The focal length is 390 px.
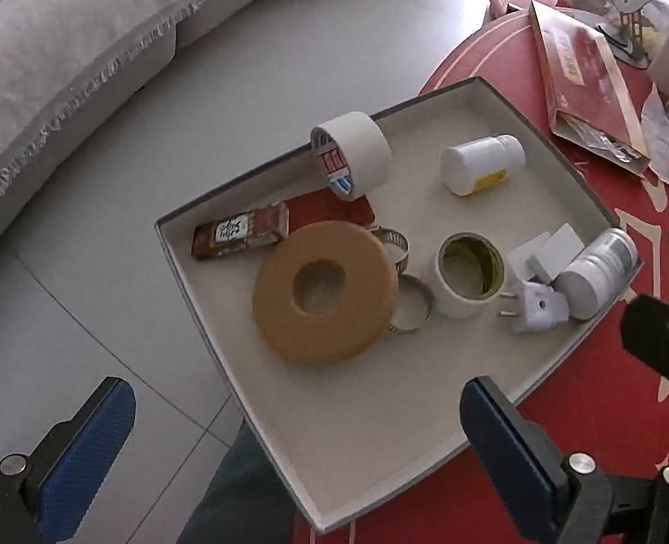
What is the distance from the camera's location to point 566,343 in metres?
0.219

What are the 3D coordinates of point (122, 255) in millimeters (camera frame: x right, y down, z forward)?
(-434, -34, 715)

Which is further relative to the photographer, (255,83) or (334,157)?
(255,83)

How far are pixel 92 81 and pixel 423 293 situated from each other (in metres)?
0.685

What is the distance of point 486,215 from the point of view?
269 mm

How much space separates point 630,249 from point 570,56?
275mm

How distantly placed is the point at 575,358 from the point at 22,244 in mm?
1033

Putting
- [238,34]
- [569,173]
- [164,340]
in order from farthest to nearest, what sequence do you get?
[238,34] > [164,340] > [569,173]

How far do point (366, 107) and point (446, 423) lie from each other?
872 mm

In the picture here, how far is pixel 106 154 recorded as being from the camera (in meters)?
0.814

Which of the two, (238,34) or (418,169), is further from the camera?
(238,34)

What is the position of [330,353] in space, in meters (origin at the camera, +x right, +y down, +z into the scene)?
(-0.002, 0.041, 0.196)

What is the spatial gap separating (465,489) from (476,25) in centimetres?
146.5

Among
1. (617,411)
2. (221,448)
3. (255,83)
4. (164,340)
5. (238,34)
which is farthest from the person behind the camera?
(238,34)

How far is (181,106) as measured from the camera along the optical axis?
0.885 m

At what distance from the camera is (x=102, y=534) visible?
511 millimetres

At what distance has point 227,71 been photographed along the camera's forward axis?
3.107 ft

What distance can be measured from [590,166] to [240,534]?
0.430 m

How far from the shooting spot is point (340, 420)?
0.210 meters

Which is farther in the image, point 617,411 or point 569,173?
point 569,173

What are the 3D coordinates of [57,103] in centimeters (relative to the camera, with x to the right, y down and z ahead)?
(-47.5, -29.9, 50.6)

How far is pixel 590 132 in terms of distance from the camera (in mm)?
290

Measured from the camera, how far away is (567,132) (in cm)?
29.6
